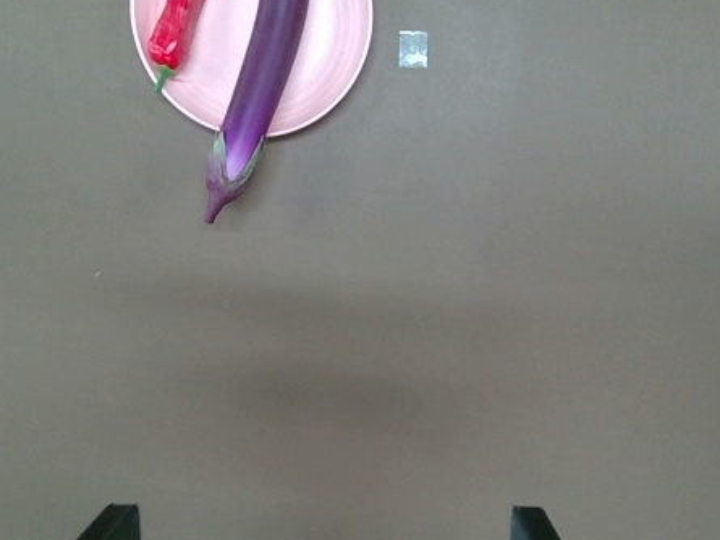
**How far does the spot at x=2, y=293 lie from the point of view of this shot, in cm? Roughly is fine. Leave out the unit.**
58

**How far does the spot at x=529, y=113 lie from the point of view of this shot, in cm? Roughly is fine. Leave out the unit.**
56

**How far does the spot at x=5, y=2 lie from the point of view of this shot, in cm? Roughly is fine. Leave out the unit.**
54

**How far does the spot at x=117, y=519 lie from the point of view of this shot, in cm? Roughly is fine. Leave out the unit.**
14

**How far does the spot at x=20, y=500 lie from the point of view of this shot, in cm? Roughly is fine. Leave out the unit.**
62

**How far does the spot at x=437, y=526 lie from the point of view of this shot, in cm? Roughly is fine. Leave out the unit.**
62

